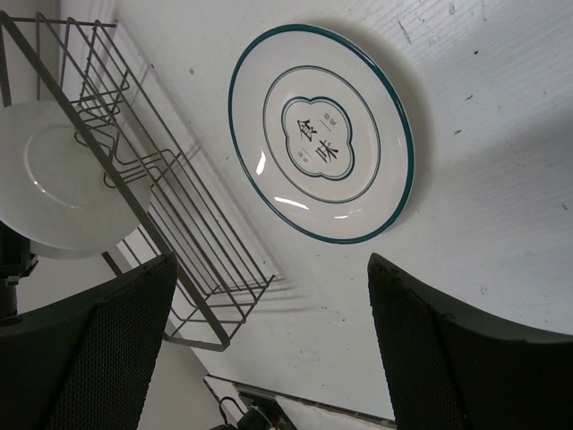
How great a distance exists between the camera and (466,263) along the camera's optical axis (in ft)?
0.860

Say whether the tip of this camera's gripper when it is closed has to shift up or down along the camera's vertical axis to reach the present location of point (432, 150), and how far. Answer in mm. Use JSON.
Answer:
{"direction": "up", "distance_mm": 64}

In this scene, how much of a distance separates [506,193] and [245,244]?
318 mm

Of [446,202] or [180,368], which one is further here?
[180,368]

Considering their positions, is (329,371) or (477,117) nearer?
(477,117)

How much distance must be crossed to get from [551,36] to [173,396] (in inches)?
43.47

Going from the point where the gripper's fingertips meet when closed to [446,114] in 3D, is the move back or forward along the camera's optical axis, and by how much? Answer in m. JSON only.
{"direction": "forward", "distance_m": 0.069}

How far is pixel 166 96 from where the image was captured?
16.22 inches

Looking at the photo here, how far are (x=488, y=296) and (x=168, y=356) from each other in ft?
3.124

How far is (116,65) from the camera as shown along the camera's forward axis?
0.442 metres

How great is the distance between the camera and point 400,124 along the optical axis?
223 millimetres

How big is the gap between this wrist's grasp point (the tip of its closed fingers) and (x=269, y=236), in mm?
273

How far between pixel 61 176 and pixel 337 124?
13.30 inches

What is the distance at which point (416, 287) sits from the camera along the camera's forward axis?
0.105 meters

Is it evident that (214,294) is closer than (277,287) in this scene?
No

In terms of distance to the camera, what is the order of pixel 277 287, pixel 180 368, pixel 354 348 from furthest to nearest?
pixel 180 368 → pixel 277 287 → pixel 354 348

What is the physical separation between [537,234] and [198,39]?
0.321 meters

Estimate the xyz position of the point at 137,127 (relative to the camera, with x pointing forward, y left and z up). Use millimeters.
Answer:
(499, 214, 133)

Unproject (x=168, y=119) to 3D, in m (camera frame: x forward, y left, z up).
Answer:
(0.434, 0.147, 0.125)

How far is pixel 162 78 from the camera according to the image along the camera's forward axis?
0.398m

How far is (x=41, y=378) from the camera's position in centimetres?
6.7

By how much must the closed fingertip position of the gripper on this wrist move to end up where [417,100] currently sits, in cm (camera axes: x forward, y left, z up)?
(7.6, -9.1, 9.4)

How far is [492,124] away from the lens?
204 mm

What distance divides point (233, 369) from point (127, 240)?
1.290 ft

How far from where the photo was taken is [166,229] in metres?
0.626

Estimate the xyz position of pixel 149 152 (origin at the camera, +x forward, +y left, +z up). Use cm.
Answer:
(51.3, 20.2, 9.9)

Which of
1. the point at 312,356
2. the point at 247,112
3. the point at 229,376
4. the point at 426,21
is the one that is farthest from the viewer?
the point at 229,376
